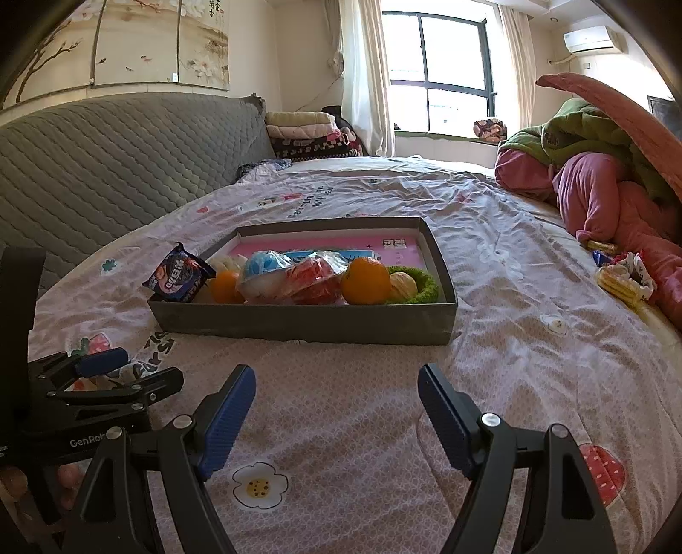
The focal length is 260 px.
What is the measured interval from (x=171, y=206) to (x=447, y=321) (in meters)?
1.04

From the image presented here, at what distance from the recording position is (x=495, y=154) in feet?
7.28

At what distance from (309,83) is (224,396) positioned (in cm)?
305.3

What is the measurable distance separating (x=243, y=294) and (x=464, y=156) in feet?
9.85

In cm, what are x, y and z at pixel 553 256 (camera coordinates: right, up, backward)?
(32.4, 6.3, -29.2)

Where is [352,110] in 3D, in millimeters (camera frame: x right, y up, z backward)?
(139, 1867, -2104)

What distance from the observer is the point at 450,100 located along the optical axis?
2.44 metres

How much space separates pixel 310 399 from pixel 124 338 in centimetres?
23.6

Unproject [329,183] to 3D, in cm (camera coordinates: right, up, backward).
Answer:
(-2.9, 34.7, -73.9)

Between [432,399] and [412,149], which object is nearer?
[432,399]

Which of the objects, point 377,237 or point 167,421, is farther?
point 377,237

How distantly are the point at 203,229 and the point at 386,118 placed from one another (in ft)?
7.99

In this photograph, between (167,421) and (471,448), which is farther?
(167,421)

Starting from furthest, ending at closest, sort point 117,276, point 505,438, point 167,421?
point 117,276 → point 167,421 → point 505,438

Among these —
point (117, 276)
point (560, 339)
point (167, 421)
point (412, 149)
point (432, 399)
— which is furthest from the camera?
point (412, 149)

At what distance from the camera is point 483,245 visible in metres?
0.34

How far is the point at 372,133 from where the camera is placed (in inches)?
86.45

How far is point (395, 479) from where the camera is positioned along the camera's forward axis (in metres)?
0.11

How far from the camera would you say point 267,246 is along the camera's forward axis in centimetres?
39.4

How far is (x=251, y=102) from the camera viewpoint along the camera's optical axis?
4.709 ft

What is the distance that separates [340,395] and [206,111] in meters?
1.47

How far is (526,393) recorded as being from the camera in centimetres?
13.5

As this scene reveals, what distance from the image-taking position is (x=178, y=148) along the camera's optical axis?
2.693ft
